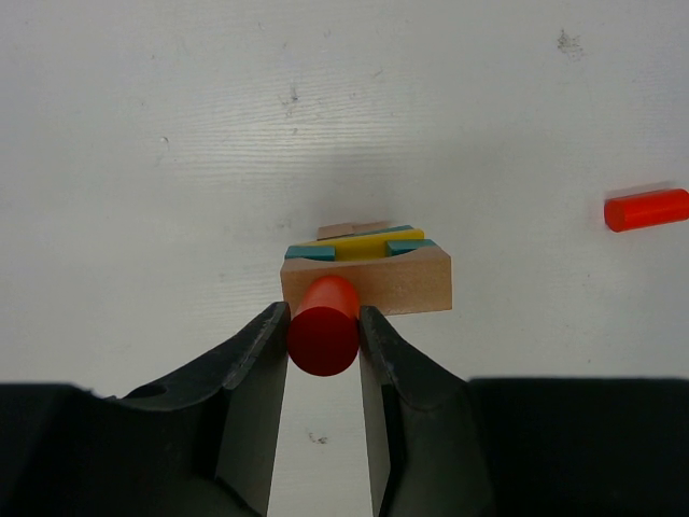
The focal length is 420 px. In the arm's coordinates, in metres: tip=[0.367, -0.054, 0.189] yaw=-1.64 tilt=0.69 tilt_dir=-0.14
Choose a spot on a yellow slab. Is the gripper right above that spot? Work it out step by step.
Yellow slab: at (357, 247)
Going straight down, the gripper lands at: (324, 313)
Error right in the image: about 0.019 m
Error up in the image: about 0.011 m
Image right, in the arm's axes = (cos(yaw), sin(yaw)) = (cos(-1.64), sin(-1.64)) = (-0.069, -0.998)
Image up, in the arm's axes = (-sin(yaw), cos(yaw)) = (0.998, -0.069)
Move = error right * image right + error up * image up = 0.019 * (-0.069, -0.998) + 0.011 * (0.998, -0.069) = (0.010, -0.020) m
New position = tip + move = (0.367, -0.054) + (0.010, -0.020) = (0.377, -0.074) m
Length of the move = sqrt(0.010^2 + (-0.020)^2) = 0.022 m
Lined up (within 0.02 m)? 0.022 >= 0.02, so no
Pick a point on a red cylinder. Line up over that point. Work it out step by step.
Red cylinder: at (661, 207)
Going straight down, the gripper lands at: (324, 313)
Error right in the image: about 0.240 m
Error up in the image: about 0.031 m
Image right, in the arm's axes = (cos(yaw), sin(yaw)) = (cos(-1.64), sin(-1.64)) = (-0.069, -0.998)
Image up, in the arm's axes = (-sin(yaw), cos(yaw)) = (0.998, -0.069)
Move = error right * image right + error up * image up = 0.240 * (-0.069, -0.998) + 0.031 * (0.998, -0.069) = (0.014, -0.242) m
New position = tip + move = (0.367, -0.054) + (0.014, -0.242) = (0.381, -0.296) m
Length of the move = sqrt(0.014^2 + (-0.242)^2) = 0.242 m
Lined up before moving (within 0.02 m)? 0.242 >= 0.02, so no
